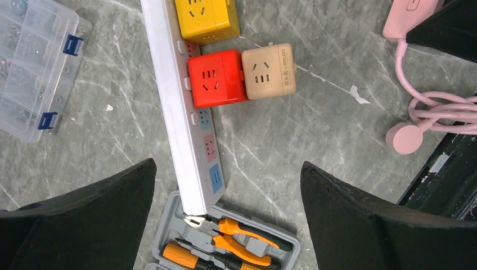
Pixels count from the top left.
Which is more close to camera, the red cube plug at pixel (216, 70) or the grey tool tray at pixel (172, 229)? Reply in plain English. Weighing the red cube plug at pixel (216, 70) against the grey tool tray at pixel (172, 229) for camera distance, the nearer is the red cube plug.
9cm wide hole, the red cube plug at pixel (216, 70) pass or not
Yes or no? Yes
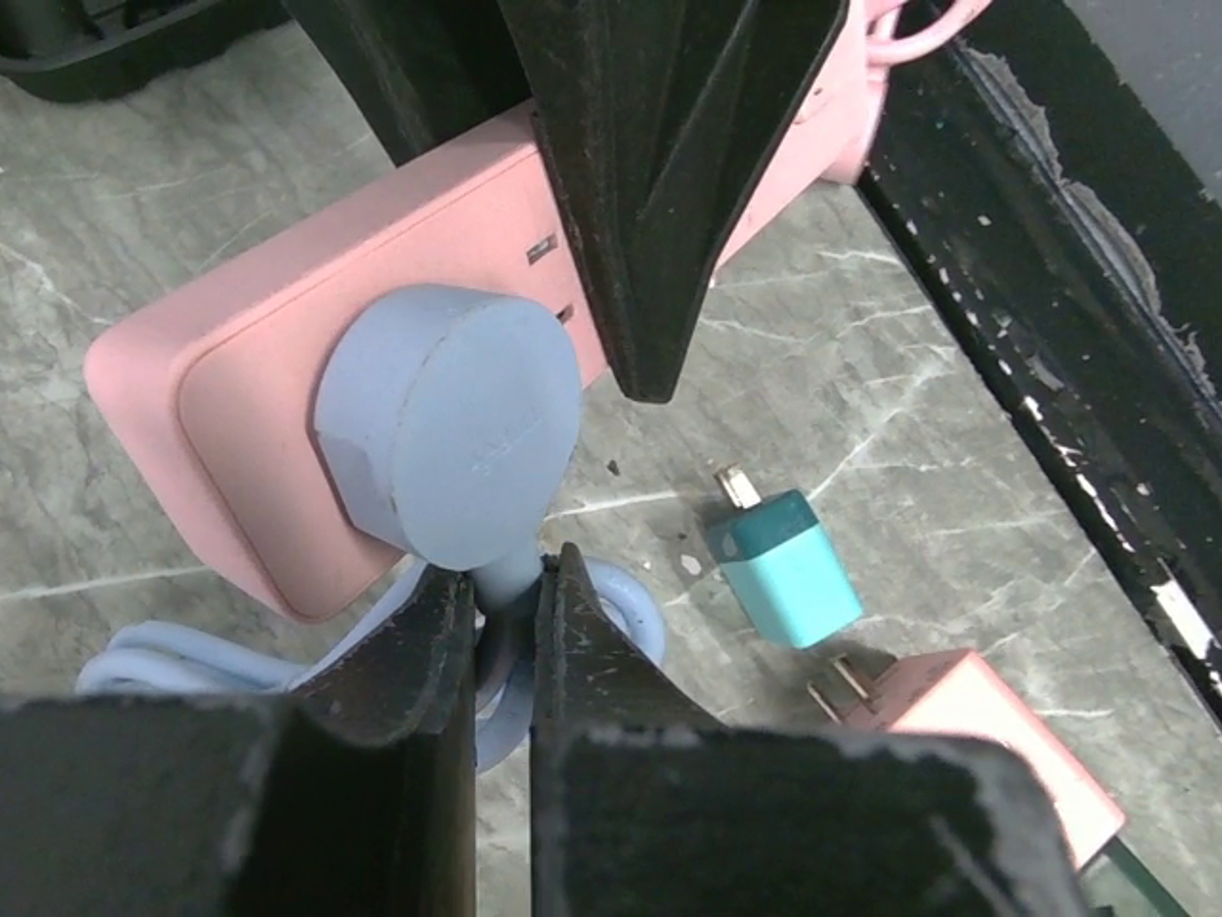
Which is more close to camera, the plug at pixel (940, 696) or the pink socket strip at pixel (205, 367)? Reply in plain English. Weighing the plug at pixel (940, 696) against the pink socket strip at pixel (205, 367) for camera distance, the nearer is the pink socket strip.
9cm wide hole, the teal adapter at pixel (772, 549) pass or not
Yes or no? Yes
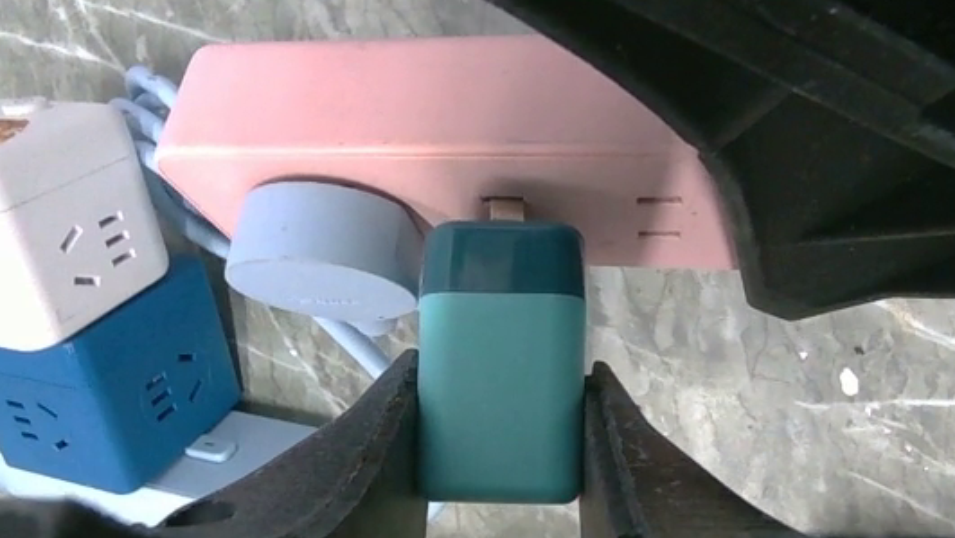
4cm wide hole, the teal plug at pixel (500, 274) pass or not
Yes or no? Yes
